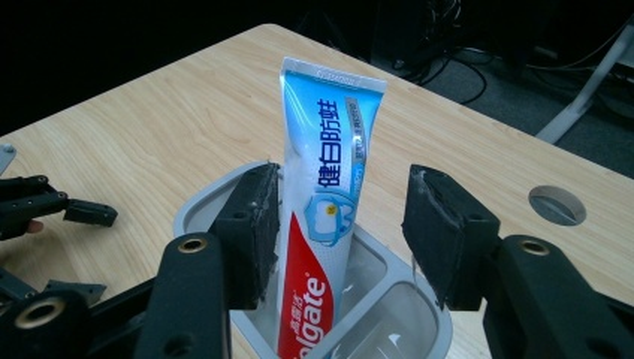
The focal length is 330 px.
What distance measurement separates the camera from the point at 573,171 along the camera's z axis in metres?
0.343

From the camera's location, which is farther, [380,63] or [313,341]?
[380,63]

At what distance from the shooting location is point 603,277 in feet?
0.871

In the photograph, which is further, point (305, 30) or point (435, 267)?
point (305, 30)

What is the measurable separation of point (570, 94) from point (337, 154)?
1.802 meters

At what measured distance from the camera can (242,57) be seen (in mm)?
527

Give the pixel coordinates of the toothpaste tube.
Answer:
[325,202]

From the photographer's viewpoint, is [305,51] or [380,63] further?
[380,63]

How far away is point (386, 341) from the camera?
0.597 ft

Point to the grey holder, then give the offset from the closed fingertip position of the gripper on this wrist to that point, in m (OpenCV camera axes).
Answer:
(202, 204), offset (-0.078, 0.009, 0.084)

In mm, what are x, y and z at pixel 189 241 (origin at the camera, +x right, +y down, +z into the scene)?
(-27, 13, 69)

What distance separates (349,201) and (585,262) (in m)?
0.253

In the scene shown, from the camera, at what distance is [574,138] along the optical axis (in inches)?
51.47

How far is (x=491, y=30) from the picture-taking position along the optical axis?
150.4 cm

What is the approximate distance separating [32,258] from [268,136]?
259 mm

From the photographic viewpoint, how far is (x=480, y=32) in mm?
1744

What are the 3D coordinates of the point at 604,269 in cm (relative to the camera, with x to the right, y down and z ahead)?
(24.1, 7.6, 27.0)

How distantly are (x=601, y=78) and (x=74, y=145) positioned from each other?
1.656 meters

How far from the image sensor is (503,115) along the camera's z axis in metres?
1.402
